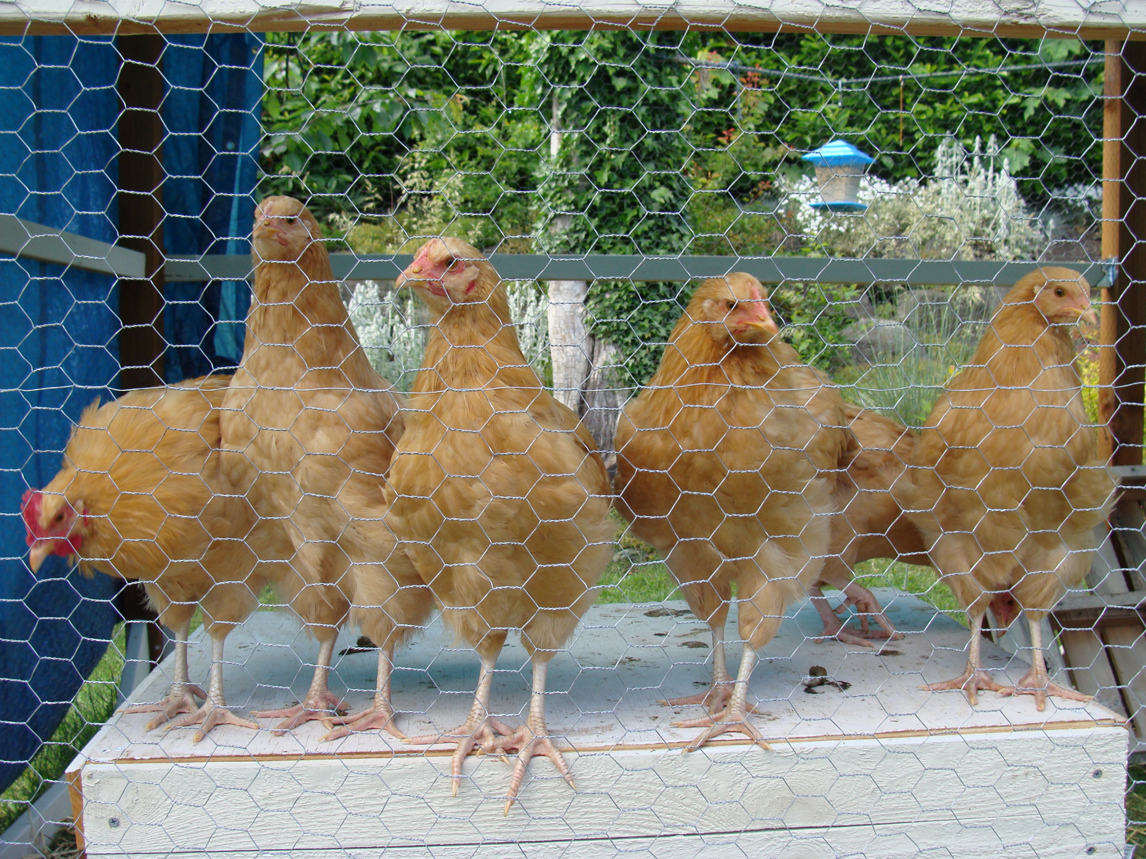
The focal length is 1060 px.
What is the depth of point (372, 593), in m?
0.79
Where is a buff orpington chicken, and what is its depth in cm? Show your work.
Pixel: (494, 495)
Endpoints: (453, 238), (508, 811)
Apparent size = sqrt((508 - 453)**2 + (811 - 238)**2) = 576 px
Actual size ~ 40.7 cm
Depth = focal length * actual size / apparent size = 1060 * 40.7 / 576 = 74.9 cm
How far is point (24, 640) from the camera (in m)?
0.84
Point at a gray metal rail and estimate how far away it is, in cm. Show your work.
Pixel: (673, 267)
Endpoints: (164, 267), (1099, 274)
Apparent size = sqrt((1099 - 164)**2 + (274 - 267)**2) = 935 px
Actual size ~ 82.6 cm
Depth = focal length * actual size / apparent size = 1060 * 82.6 / 935 = 93.6 cm
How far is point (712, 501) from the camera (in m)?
0.78
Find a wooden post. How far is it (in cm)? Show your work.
Pixel: (1108, 250)
Endpoints: (1105, 456), (1112, 40)
Apparent size = sqrt((1112 - 1105)**2 + (456 - 40)**2) = 416 px
Actual size ~ 38.4 cm
Depth = focal length * actual size / apparent size = 1060 * 38.4 / 416 = 97.8 cm
